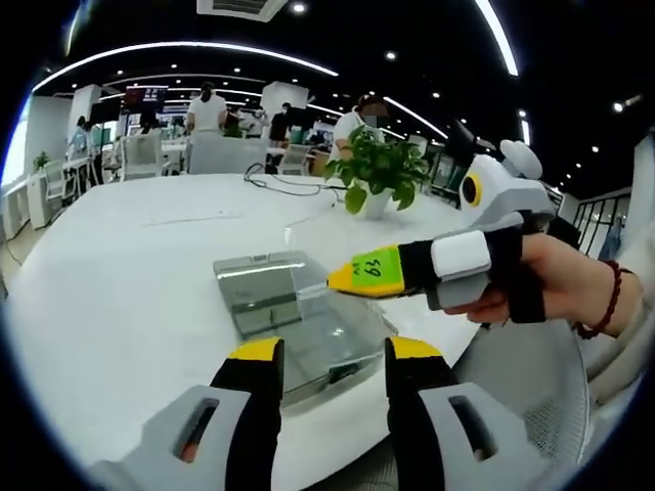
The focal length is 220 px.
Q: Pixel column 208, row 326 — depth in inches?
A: 8.8 in
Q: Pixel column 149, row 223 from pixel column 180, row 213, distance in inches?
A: 4.0 in
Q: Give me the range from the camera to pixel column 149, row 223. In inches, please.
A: 15.4 in
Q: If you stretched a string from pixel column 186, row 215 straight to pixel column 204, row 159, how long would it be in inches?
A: 26.8 in
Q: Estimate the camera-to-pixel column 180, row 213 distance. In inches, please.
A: 18.9 in
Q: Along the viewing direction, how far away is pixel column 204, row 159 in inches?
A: 37.3 in
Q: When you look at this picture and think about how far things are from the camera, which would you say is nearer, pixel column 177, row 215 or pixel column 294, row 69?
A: Pixel column 177, row 215
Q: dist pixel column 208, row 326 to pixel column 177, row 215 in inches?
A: 15.6 in
